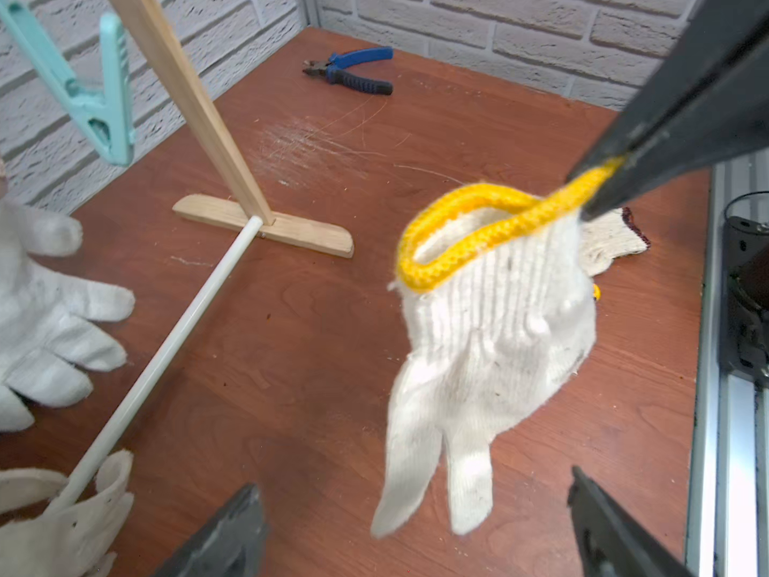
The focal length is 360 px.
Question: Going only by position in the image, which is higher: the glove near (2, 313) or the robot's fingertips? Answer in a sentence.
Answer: In the image, the glove near (2, 313) appears higher than the robot's fingertips.

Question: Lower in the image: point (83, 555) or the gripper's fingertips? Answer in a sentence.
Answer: Point (83, 555) is lower in the image.

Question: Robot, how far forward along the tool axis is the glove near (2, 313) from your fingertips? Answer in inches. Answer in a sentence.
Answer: Ignoring sideways offset, the glove near (2, 313) is ahead of the fingertips along the tool axis by 5.6 in.

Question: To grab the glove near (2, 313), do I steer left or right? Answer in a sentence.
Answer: In this image, the glove near (2, 313) sits on the gripper's left.

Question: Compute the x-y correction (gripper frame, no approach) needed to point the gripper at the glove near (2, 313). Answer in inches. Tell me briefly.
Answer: You'd move 10.9 in left and 1.3 in down.

